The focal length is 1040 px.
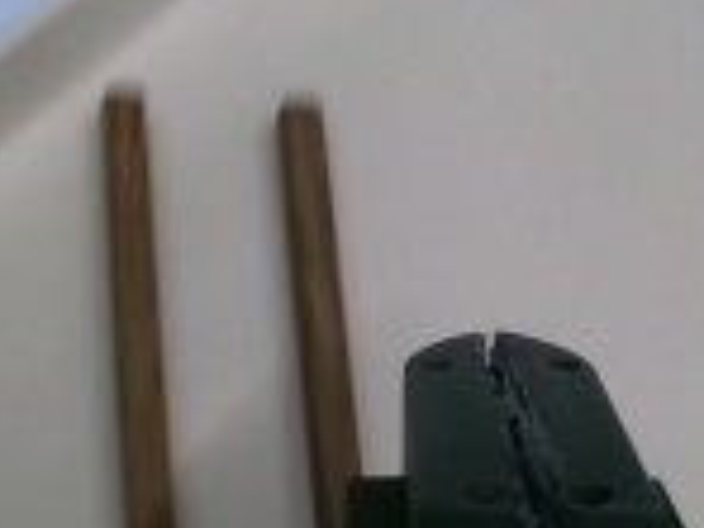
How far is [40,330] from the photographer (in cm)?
15.1

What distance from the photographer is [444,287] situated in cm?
16.4

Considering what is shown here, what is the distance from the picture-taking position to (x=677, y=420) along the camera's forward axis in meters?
0.157

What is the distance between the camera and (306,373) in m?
0.153

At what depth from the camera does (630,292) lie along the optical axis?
0.550ft

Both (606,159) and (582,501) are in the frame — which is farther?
(606,159)

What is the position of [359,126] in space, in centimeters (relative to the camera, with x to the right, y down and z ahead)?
(0.1, -2.3, 17.7)

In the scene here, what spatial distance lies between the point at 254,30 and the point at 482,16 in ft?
0.139

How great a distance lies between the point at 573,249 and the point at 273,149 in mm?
52

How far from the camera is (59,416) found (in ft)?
0.476

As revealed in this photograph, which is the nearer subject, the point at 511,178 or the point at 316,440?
the point at 316,440

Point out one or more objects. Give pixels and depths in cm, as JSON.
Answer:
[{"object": "chopsticks", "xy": [140, 378], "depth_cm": 14.6}]

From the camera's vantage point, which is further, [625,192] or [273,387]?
[625,192]

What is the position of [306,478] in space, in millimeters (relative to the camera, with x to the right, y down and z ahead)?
(-6, 30, 145)

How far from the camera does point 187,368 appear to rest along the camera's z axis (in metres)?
0.151

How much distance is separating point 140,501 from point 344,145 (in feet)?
0.226

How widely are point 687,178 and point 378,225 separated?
57 mm

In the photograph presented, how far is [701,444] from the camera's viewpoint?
15.5 cm
